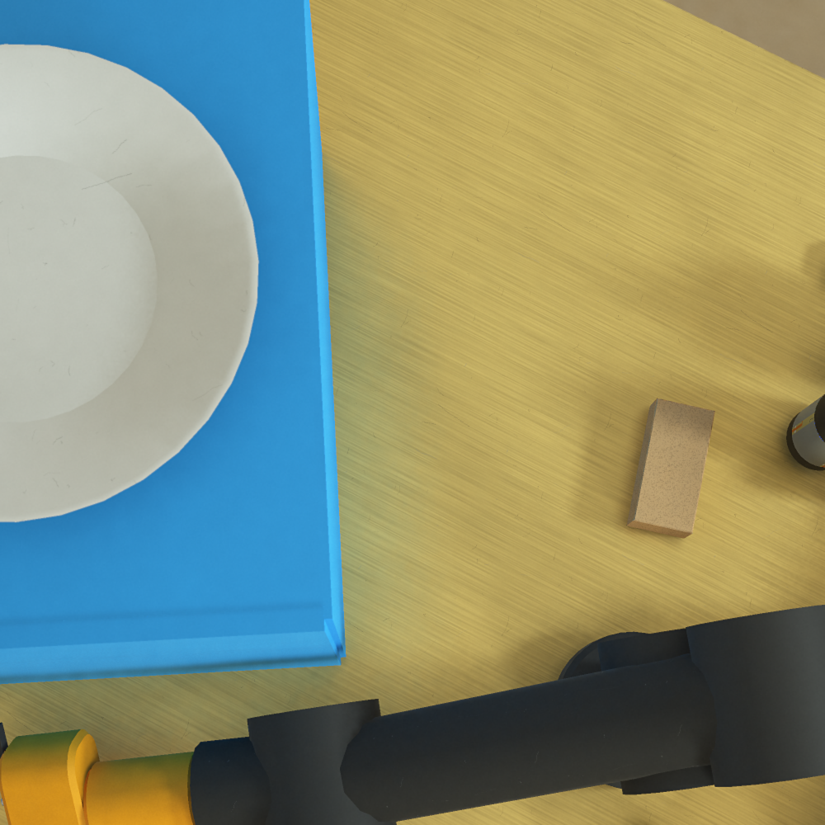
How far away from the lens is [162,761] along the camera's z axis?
3.006 feet

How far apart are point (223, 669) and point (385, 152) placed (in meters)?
0.38

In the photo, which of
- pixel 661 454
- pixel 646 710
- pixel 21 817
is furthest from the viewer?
pixel 661 454

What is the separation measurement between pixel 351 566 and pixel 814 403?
324 millimetres

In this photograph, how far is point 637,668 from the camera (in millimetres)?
845

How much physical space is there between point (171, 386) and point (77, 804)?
0.34 metres

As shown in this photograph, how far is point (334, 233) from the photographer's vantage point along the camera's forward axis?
1.11 metres

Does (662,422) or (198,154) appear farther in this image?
(662,422)

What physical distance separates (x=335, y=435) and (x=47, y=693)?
0.26 m

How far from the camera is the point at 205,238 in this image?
690 mm

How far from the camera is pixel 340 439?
1084mm

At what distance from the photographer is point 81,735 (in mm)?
925

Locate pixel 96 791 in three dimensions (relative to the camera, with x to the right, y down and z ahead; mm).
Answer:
(-181, 217, 908)

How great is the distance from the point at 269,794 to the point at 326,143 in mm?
469

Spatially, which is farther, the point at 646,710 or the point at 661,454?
the point at 661,454

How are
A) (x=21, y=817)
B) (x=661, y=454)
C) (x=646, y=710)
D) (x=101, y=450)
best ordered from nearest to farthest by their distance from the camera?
(x=101, y=450), (x=646, y=710), (x=21, y=817), (x=661, y=454)

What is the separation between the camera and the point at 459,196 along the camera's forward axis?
1120 millimetres

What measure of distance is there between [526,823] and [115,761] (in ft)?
0.92

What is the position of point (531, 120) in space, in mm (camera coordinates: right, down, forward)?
(85, -208, 1133)

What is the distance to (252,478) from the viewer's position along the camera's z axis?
2.243 ft

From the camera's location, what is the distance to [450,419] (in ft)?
3.57

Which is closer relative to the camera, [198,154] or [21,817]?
[198,154]

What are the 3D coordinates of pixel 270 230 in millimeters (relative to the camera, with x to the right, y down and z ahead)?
(-63, -81, 705)
